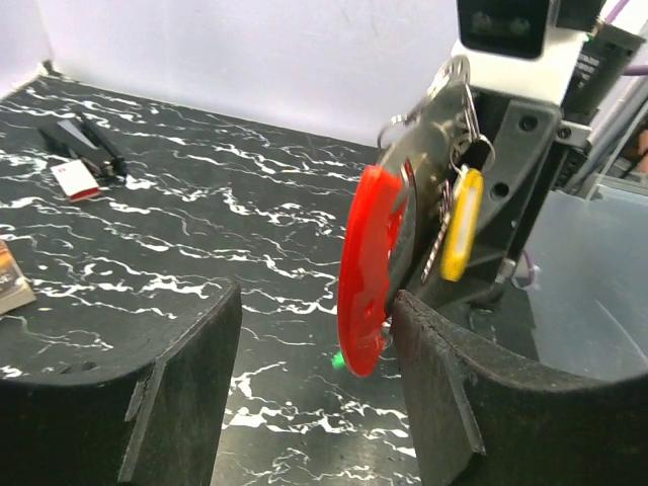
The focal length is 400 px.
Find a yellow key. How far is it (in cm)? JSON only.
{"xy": [460, 237], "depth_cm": 16.8}
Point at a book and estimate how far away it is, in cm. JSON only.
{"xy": [16, 294], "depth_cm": 39.2}
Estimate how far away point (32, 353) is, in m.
0.37
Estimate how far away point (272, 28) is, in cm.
65.8
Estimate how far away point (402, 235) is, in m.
0.19
